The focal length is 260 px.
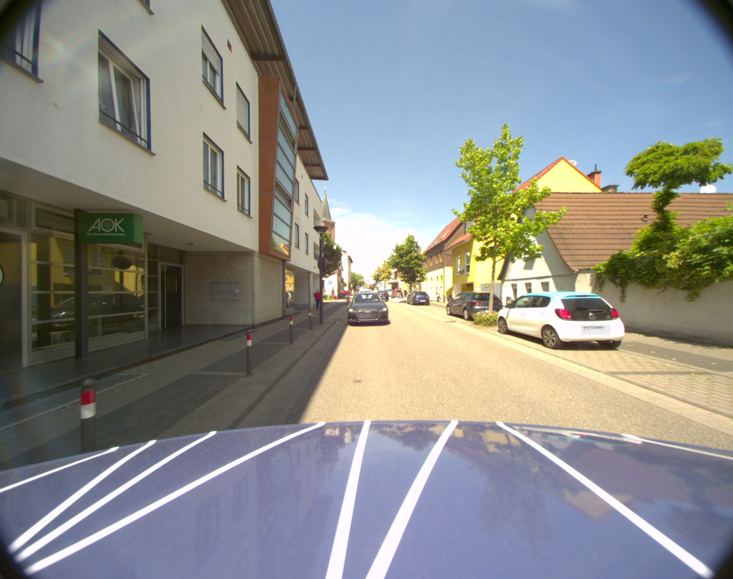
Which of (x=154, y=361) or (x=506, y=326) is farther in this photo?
(x=506, y=326)

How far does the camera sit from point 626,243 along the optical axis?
12.1 m

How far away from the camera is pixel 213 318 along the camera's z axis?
32.0 ft

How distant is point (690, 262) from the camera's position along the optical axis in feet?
21.7

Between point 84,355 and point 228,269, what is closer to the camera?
point 84,355

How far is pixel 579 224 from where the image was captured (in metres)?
12.7

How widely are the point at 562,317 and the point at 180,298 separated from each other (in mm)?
12245

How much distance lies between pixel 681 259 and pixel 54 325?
47.5 feet

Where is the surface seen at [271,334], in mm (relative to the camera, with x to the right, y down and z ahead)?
(-3604, 1562, 9665)

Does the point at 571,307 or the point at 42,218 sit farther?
the point at 571,307

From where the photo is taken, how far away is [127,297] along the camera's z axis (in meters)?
6.37

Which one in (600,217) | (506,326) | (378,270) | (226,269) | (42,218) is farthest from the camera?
(378,270)

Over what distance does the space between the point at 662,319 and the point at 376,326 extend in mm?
9435

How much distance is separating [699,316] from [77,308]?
1462 centimetres

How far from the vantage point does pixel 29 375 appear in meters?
4.37

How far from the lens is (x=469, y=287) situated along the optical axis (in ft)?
94.5

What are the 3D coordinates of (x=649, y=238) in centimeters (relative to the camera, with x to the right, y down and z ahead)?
(933, -177, 853)

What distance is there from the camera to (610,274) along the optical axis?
905 cm

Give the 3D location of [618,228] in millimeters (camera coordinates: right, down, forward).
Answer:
(12274, -3113, 12599)

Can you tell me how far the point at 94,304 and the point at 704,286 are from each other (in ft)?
48.8

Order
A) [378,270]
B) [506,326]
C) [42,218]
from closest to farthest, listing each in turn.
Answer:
1. [42,218]
2. [506,326]
3. [378,270]

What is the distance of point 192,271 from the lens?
974 centimetres

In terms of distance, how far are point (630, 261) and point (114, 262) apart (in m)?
14.9
